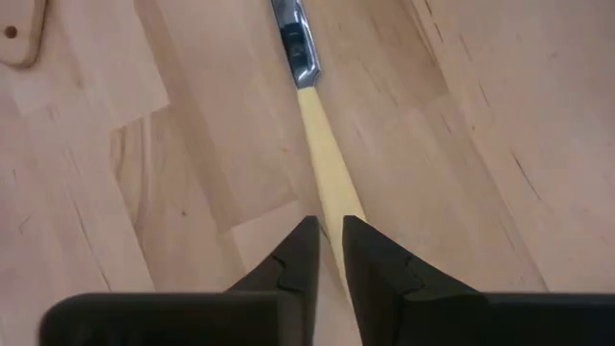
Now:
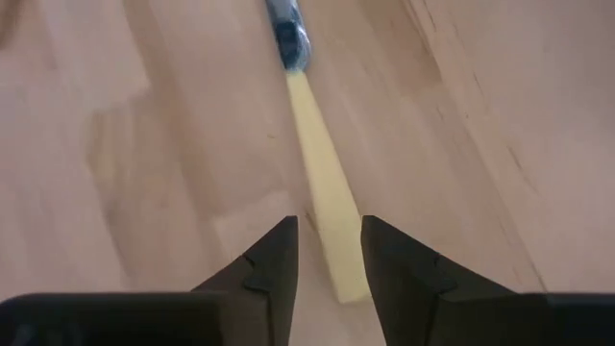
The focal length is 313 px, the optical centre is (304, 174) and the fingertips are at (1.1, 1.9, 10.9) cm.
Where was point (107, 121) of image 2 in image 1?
[129, 131]
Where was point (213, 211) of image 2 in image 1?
[231, 221]
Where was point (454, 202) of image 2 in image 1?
[458, 208]
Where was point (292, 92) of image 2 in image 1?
[303, 107]
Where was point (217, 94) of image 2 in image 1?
[230, 105]
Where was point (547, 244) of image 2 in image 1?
[551, 247]
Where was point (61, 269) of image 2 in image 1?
[94, 278]
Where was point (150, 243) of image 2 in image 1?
[174, 252]
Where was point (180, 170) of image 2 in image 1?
[199, 181]
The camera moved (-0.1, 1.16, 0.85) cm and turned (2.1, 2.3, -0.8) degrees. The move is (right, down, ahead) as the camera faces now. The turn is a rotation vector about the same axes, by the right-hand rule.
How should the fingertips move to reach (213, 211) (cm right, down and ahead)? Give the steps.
In image 1: (231, 221)
Lens distortion: small
Without the rotation = (231, 221) rotated by (-2.1, -2.3, 0.8) degrees = (216, 232)
Shift in y = 232 - 211 = 21 px
Pixels from centre = 232 - 174 = 58 px
Depth = (focal length * move down - pixels from centre * move ahead) / shift = (313 * 1.16 - 58 * 0.85) / 21 = (363.08 - 49.3) / 21 = 313.78 / 21 = 14.9 cm
Right of the camera = (x - centre x) * depth / focal length = (213 - 304) * 14.9 / 313 = -4.3 cm
Down from the camera = (y - centre y) * depth / focal length = (211 - 174) * 14.9 / 313 = 1.8 cm
Offset = (right, down, depth) - fingertips = (-4.3, 1.8, 14.9) - (1.1, 1.9, 10.9) = (-5.4, -0.1, 4.0) cm
Between the fingers? no
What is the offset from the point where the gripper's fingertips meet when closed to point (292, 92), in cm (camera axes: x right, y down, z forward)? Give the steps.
In image 1: (303, 107)
Lens distortion: small
Without the rotation = (303, 107) rotated by (-2.1, -2.3, 0.8) degrees = (291, 119)
Shift in y = 119 - 92 = 27 px
Pixels from centre = 119 - 174 = -55 px
Depth = (focal length * move down - pixels from centre * move ahead) / shift = (313 * 1.16 - (-55) * 0.85) / 27 = (363.08 - (-46.75)) / 27 = 409.83 / 27 = 15.2 cm
Right of the camera = (x - centre x) * depth / focal length = (292 - 304) * 15.2 / 313 = -0.6 cm
Down from the camera = (y - centre y) * depth / focal length = (92 - 174) * 15.2 / 313 = -4.0 cm
Offset = (right, down, depth) - fingertips = (-0.6, -4.0, 15.2) - (1.1, 1.9, 10.9) = (-1.7, -5.9, 4.3) cm
Between the fingers? no
